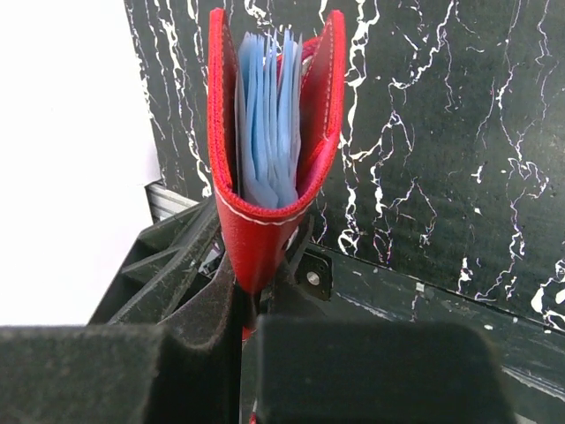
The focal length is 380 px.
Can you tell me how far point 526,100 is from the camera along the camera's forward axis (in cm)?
29.0

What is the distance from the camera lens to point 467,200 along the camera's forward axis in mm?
350

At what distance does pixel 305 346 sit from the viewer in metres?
0.03

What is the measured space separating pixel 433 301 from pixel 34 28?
61.7 cm

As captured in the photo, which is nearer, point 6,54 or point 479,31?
point 479,31

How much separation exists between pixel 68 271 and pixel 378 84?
57.2 centimetres

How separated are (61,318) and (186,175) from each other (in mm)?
329

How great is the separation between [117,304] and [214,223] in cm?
6.2

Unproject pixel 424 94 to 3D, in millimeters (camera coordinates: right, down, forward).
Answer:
(124, -103, 337)

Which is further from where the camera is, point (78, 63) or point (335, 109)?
point (78, 63)

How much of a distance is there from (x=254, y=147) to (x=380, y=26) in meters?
0.31

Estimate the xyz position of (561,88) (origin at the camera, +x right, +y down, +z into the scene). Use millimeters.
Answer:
(200, -88, 274)

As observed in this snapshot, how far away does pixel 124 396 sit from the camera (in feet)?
0.10

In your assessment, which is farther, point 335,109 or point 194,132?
point 194,132

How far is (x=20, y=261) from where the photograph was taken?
22.51 inches

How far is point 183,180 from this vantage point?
2.089 feet

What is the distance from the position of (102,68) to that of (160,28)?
0.14 m

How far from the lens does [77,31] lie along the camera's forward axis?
0.56 metres

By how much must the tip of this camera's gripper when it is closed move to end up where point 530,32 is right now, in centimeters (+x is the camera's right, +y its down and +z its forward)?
(18.6, -14.7, 12.4)

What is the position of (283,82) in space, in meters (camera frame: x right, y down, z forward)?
(0.000, -0.029, 0.085)

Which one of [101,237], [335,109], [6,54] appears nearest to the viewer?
[335,109]

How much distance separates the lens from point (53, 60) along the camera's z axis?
1.771ft

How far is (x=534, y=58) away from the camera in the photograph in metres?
0.28

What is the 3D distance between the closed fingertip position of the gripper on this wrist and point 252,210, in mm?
77

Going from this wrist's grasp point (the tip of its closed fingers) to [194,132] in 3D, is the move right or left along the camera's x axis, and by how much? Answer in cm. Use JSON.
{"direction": "left", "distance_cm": 12.0}

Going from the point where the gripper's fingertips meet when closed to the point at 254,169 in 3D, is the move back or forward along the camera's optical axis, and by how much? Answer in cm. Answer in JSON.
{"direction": "back", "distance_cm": 6.4}

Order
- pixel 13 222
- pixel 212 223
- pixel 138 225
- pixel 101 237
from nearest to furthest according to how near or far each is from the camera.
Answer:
pixel 212 223
pixel 13 222
pixel 101 237
pixel 138 225
